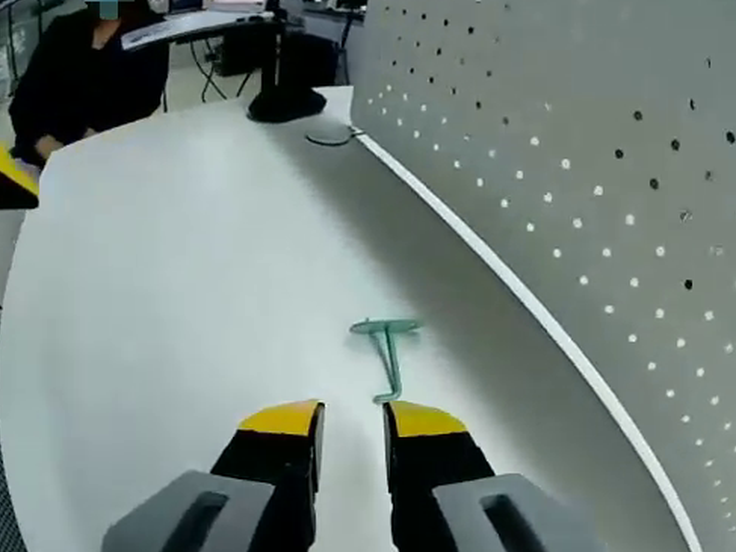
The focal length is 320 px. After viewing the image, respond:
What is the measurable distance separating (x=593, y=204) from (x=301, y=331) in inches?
7.30

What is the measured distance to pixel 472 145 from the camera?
21.4 centimetres

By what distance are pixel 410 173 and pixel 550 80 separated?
0.529ft

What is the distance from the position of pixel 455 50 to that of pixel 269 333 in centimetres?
23.2

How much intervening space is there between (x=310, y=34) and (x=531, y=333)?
283.8 cm

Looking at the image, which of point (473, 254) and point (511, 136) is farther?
point (473, 254)

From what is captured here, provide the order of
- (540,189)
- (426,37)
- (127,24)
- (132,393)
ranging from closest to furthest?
(132,393) → (540,189) → (426,37) → (127,24)

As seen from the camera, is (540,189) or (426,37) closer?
(540,189)

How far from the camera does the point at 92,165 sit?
0.24 meters

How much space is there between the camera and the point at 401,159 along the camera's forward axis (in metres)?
0.29

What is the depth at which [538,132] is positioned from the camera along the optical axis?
0.16m

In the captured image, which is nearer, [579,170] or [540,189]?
[579,170]

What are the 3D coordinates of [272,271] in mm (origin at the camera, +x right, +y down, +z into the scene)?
(-61, -2, 199)

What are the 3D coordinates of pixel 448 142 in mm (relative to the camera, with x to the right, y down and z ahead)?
(65, -104, 232)

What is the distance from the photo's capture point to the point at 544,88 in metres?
0.15

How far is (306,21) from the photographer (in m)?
2.08

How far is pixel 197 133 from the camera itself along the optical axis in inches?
11.92

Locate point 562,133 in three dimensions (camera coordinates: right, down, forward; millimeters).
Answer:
(117, -81, 150)

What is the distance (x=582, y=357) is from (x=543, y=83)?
0.18 metres

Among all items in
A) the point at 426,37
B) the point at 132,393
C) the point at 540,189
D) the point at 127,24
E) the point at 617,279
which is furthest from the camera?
the point at 127,24

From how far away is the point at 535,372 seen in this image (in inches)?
7.13

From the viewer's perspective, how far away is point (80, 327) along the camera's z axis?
5.43 inches

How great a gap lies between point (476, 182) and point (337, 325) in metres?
0.15
